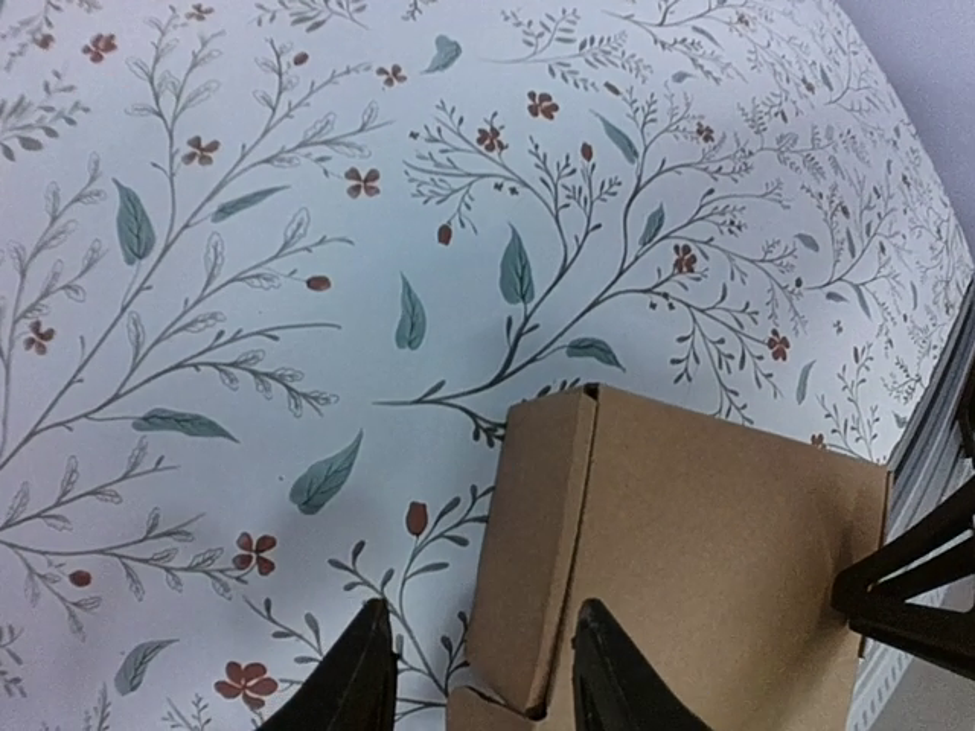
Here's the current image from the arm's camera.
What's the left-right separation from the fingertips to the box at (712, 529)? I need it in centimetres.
About 6.9 centimetres to the right.
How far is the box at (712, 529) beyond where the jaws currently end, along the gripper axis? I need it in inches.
About 1.7 inches.
